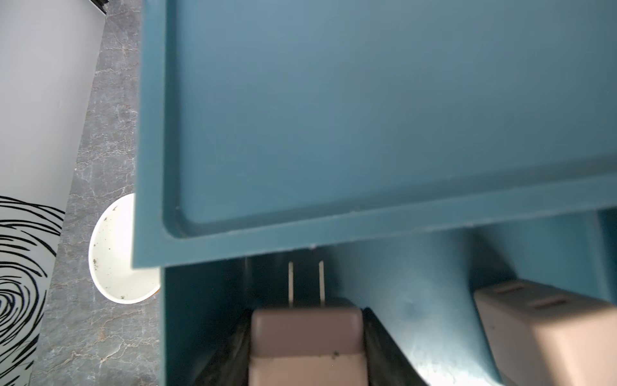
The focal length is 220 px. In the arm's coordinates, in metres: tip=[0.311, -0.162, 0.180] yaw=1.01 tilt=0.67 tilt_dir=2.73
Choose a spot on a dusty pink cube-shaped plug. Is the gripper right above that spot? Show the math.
Dusty pink cube-shaped plug: at (306, 333)
Spot straight below the gripper: (306, 317)
Error right in the picture ~ 0.002 m
Error up in the picture ~ 0.002 m
Picture right, in the arm's axes = (cos(yaw), sin(yaw)) = (cos(1.01), sin(1.01)) = (0.532, 0.847)
Picture up, in the arm's axes = (-sin(yaw), cos(yaw)) = (-0.847, 0.532)
Move = error right * picture right + error up * picture up = 0.002 * (0.532, 0.847) + 0.002 * (-0.847, 0.532) = (-0.001, 0.003) m
Goal = tip + move = (0.311, -0.162) + (-0.001, 0.003) = (0.310, -0.159) m
Distance to move = sqrt((-0.001)**2 + 0.003**2) = 0.003 m
Lined up (within 0.02 m)? 0.003 < 0.02, so yes
